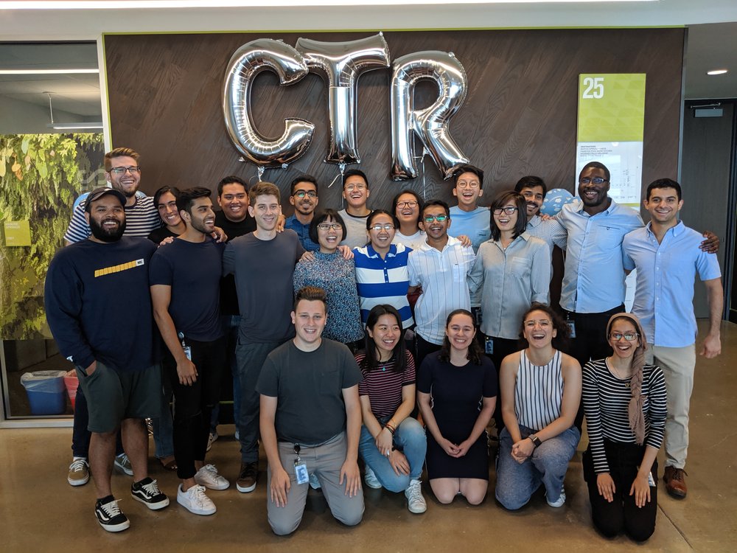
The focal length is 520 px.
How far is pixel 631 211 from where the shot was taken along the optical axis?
10.6 ft

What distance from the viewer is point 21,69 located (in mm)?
3857

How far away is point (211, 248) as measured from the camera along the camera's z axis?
9.27 ft

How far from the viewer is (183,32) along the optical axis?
12.6 ft

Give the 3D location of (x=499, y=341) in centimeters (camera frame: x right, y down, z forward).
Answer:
(80, 39, 315)

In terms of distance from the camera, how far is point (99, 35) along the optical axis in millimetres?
3818

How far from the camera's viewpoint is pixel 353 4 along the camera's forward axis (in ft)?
11.8

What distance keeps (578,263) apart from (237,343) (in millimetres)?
2133

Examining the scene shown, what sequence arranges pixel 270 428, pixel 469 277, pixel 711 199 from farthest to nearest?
pixel 711 199 → pixel 469 277 → pixel 270 428

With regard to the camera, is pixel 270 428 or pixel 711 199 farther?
pixel 711 199

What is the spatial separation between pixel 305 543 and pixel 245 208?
2007 millimetres

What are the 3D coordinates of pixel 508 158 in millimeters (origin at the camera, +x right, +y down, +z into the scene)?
(1071, -902, 3945)

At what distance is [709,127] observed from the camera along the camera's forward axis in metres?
6.83

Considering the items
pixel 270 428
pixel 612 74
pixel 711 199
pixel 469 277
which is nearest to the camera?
pixel 270 428

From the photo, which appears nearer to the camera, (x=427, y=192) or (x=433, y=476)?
(x=433, y=476)

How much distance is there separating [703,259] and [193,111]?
3547 mm

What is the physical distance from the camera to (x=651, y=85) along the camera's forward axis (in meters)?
3.88

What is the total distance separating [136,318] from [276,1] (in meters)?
2.32

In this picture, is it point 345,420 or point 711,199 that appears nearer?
point 345,420

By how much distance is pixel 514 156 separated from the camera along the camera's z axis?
3945mm

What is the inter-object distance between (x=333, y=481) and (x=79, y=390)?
162 centimetres

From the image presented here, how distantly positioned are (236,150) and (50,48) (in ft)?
5.11

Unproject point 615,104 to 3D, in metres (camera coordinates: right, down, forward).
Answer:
(1.85, -1.29, 3.88)
